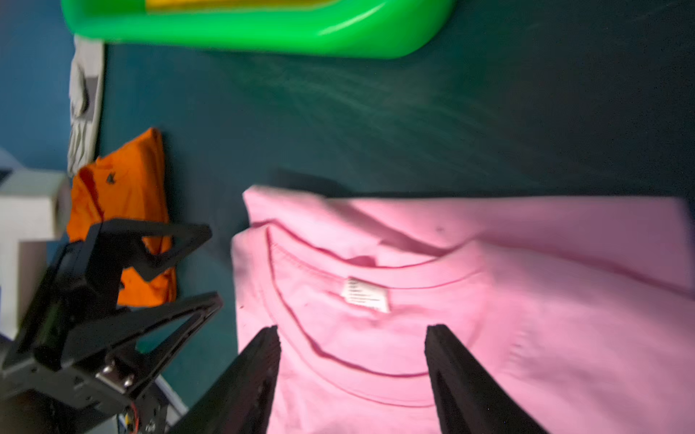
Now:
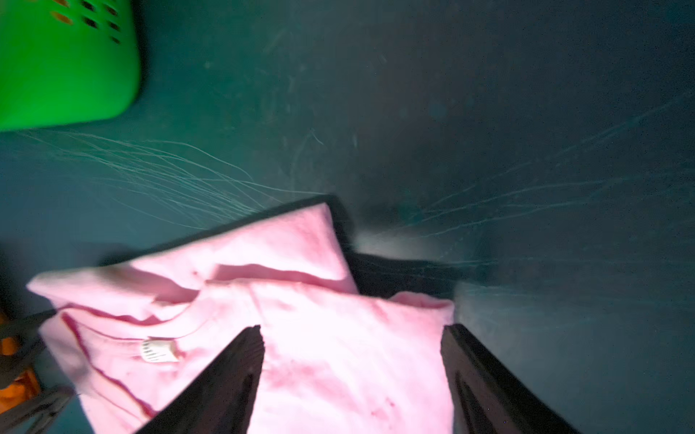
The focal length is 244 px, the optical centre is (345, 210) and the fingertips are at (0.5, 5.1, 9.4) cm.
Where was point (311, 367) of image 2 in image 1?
[591, 374]
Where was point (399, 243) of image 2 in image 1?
out of view
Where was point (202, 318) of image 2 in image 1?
[451, 276]
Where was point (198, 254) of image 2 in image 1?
[454, 211]
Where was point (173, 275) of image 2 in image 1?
[407, 225]
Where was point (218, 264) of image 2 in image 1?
[482, 228]
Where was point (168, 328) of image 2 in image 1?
[388, 275]
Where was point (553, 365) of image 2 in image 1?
out of view
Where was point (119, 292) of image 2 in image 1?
[343, 224]
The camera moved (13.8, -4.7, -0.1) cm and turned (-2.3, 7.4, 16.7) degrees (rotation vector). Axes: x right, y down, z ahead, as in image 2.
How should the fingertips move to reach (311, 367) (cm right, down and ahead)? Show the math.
Same point in image 1: (591, 374)
Lens distortion: small
Without the rotation = (591, 374) rotated by (2.3, -7.4, -16.7) degrees = (560, 280)
Disparity in x = 560 - 311 = 249 px
Pixels from centre = 560 - 345 = 215 px
Depth = (focal length · move right - pixels from centre · move ahead) / disparity = (244 · 13.8 - 215 · (-0.1)) / 249 = (3367.2 - (-21.5)) / 249 = 3388.7 / 249 = 13.6 cm
Right of the camera ≈ -1.9 cm
Down from the camera ≈ 8.2 cm
From the fingertips = (right, down, depth) - fingertips = (-1.9, 8.2, 13.6) - (0.5, 5.1, 9.4) = (-2.4, 3.1, 4.2) cm
Between the fingers? no
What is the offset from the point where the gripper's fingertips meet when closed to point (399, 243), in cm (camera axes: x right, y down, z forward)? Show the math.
Same point in image 1: out of view, so can't triangulate
Depth ≈ 12.5 cm
Right of the camera = (x - centre x) · depth / focal length = (399 - 345) · 12.5 / 244 = 2.8 cm
Down from the camera = (y - centre y) · depth / focal length = (243 - 210) · 12.5 / 244 = 1.7 cm
From the fingertips = (right, down, depth) - fingertips = (2.8, 1.7, 12.5) - (0.5, 5.1, 9.4) = (2.3, -3.4, 3.1) cm
Between the fingers? no
